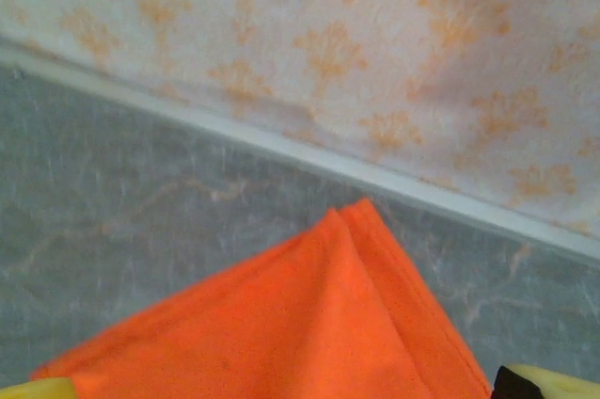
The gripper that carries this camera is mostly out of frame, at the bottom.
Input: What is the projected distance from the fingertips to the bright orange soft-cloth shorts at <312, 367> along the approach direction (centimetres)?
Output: 17.1
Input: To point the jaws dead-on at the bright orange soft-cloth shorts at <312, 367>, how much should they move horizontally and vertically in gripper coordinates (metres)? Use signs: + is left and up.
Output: (-0.022, -0.157)
